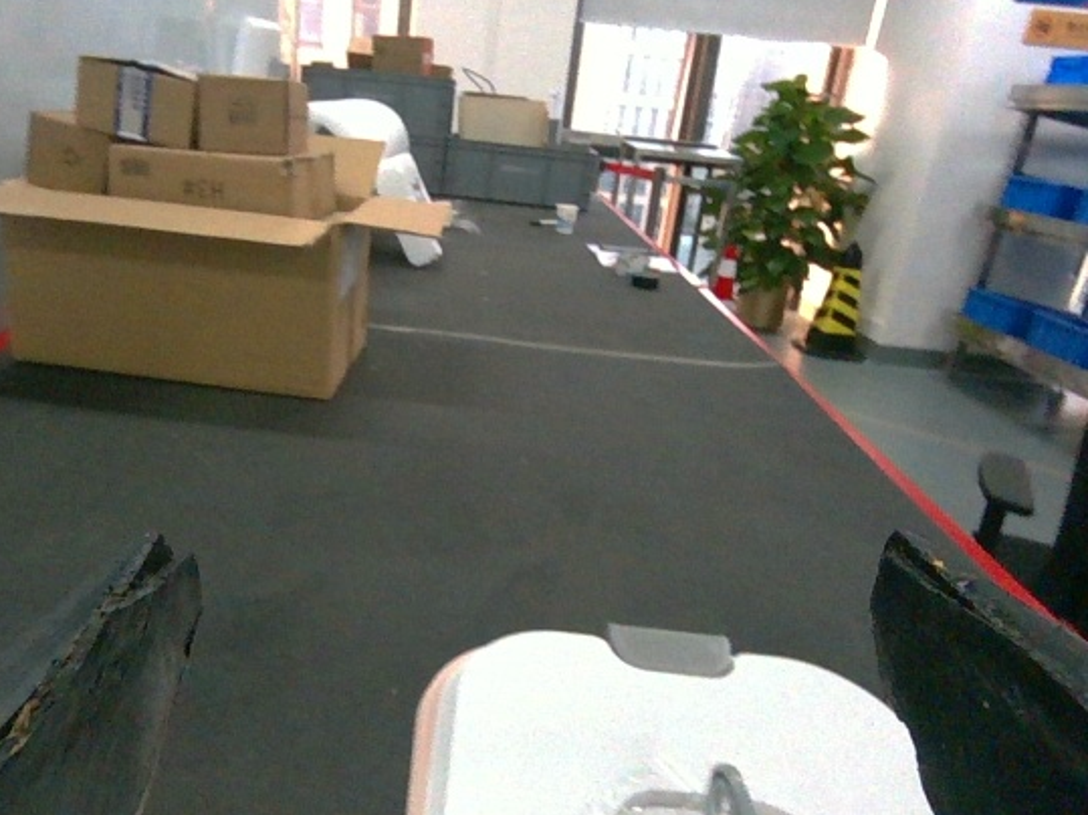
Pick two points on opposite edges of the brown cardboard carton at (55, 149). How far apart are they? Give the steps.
True span ≈ 10.8 cm
Opposite edges: (26, 146), (105, 155)
Span in the image = sqrt((105 - 26)^2 + (155 - 146)^2) = 80 px
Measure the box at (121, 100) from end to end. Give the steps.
True span ≈ 15.3 cm
Opposite edges: (78, 95), (194, 109)
Span in the image = sqrt((194 - 78)^2 + (109 - 95)^2) = 117 px
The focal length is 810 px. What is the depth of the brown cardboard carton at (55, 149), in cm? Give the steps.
Distance = focal length * true span / span in the image = 810 * 10.8 / 80 = 109.3 cm
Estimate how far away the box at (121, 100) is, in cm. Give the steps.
Distance = focal length * true span / span in the image = 810 * 15.3 / 117 = 105.9 cm
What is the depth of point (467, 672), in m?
0.401
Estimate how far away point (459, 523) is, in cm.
85.5
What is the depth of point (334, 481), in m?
0.914
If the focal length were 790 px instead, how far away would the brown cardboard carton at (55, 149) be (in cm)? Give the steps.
Distance = focal length * true span / span in the image = 790 * 10.8 / 80 = 106.7 cm
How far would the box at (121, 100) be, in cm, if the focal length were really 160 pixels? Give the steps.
Distance = focal length * true span / span in the image = 160 * 15.3 / 117 = 20.9 cm
